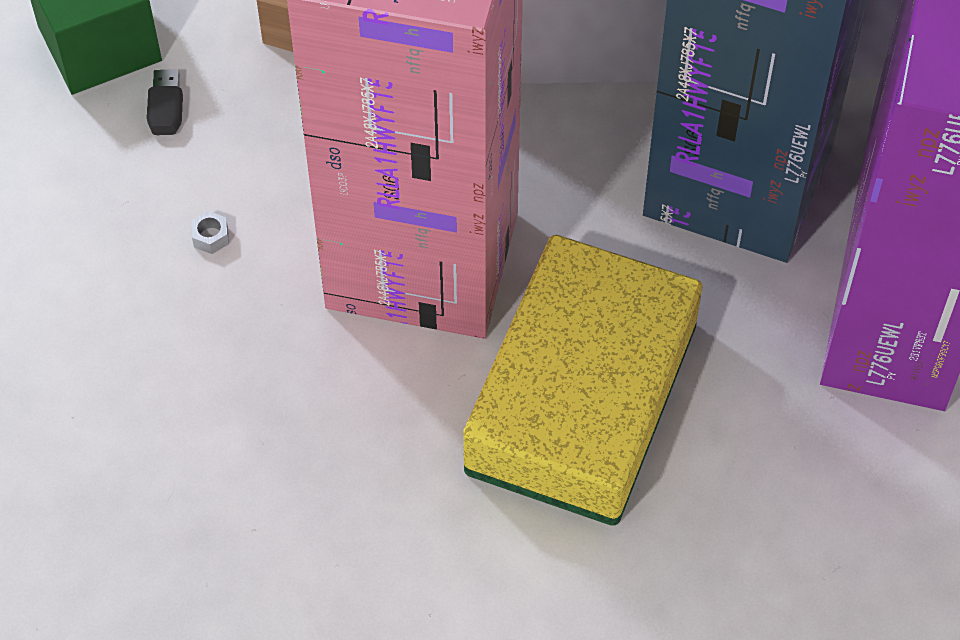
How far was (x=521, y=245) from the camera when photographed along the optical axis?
0.96m

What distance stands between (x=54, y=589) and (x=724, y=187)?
33.6cm

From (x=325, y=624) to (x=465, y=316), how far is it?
5.92 inches

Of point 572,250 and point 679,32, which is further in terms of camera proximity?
point 572,250

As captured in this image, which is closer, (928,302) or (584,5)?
(928,302)

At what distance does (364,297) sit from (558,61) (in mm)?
158

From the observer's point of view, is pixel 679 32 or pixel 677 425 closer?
pixel 679 32

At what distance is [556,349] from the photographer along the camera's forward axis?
88.7 cm

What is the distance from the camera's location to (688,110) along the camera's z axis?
0.89m

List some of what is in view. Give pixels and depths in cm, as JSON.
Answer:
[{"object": "USB stick", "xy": [165, 103], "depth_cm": 98.9}, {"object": "sponge", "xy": [582, 379], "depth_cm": 88.0}]

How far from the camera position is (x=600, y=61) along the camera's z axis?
99.3 cm

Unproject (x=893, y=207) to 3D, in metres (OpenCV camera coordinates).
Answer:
(0.157, -0.043, 0.798)

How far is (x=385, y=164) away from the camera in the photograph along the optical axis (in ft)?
2.73

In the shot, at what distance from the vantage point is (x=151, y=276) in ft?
3.12

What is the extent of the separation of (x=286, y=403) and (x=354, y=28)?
8.35 inches

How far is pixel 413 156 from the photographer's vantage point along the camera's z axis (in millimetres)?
825

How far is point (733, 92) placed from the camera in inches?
34.13

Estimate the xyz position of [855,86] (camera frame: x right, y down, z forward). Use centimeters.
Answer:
(18.0, -11.2, 100.6)
